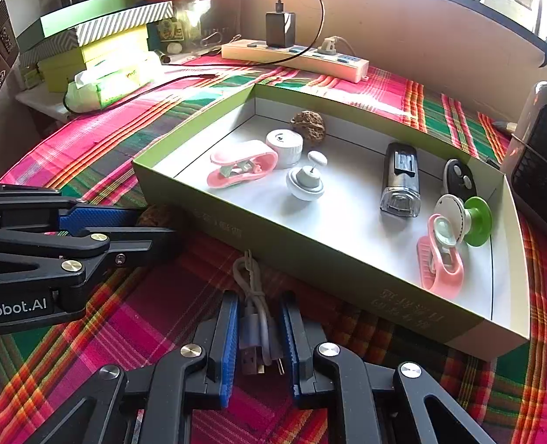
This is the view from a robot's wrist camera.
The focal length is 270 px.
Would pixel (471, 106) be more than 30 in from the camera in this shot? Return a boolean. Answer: false
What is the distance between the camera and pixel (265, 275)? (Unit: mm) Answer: Depth: 138 mm.
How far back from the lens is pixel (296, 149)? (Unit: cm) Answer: It's 18.6 cm away.
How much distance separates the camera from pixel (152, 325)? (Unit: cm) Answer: Roughly 11.7 cm from the viewpoint.
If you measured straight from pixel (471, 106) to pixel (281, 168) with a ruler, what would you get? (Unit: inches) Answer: 17.7 in or so.
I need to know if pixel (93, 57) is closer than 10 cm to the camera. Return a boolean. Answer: false
